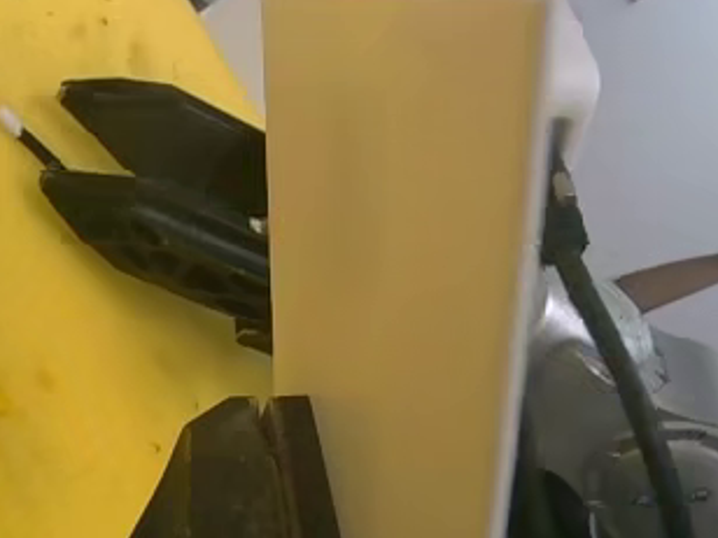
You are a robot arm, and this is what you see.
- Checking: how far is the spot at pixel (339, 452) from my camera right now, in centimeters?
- Estimated at 7 centimeters.
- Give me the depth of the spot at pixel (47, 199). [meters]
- 0.23 meters, roughly.
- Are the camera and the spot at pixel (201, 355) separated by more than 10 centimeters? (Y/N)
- Y
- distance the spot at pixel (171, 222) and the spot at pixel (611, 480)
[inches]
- I get 6 inches.
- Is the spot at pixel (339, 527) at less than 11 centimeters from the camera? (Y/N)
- Y
